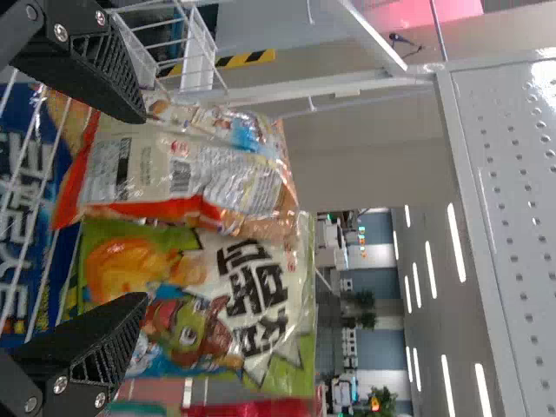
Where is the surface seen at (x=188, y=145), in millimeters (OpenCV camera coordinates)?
(-82, -53, 298)

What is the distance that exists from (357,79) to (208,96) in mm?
181

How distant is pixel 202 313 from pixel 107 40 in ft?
0.687

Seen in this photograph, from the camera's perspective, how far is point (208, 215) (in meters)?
0.308

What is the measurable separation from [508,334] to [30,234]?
16.35 inches

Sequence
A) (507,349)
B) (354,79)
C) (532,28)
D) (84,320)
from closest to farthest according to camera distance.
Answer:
(84,320), (507,349), (354,79), (532,28)

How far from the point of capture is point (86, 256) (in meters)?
0.278

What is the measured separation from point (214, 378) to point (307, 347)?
0.083m

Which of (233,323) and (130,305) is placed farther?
(233,323)

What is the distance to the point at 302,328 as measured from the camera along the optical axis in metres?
0.304

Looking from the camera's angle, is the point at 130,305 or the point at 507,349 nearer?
the point at 130,305

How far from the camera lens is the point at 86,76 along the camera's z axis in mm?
121

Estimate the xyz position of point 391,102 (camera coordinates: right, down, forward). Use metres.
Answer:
(0.484, -0.460, 1.511)

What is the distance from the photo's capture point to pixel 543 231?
291 mm

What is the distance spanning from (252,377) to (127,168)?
19.9 cm

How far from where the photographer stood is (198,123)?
1.036 ft

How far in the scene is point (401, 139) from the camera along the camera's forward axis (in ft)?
4.837

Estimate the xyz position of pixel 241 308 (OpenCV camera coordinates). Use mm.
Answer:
(-33, 84, 282)

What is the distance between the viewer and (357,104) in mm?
1557

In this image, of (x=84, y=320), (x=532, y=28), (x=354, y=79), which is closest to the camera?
(x=84, y=320)

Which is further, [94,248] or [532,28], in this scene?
[532,28]

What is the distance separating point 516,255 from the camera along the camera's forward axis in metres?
0.288

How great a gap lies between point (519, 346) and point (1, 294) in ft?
1.396
